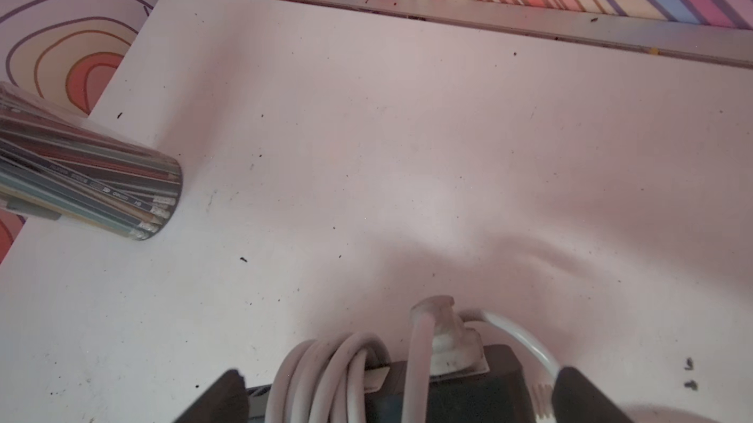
1. need to line the fingers up with the black power strip at (480, 418), which way, left or right?
right
2. Compute the distance along the gripper's forward axis from the finger tips to the black power strip at (480, 418). No need to be exact.
~3 cm
3. On the wrist camera, does the arm need to shift up or down to be pointed dead at the black power strip at (480, 418)?
down
